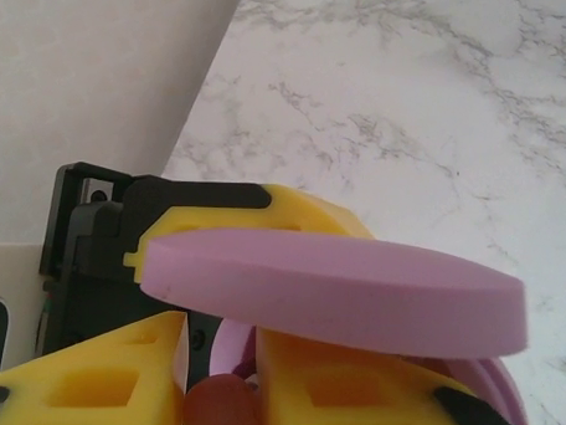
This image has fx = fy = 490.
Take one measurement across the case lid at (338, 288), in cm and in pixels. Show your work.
Physical size: about 5.2 cm
Edges: (147, 257), (525, 320)
Apparent size = sqrt((525 - 147)^2 + (320 - 257)^2) = 383 px
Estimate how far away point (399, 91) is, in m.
0.491
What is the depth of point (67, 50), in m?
0.680
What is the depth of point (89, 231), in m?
0.128
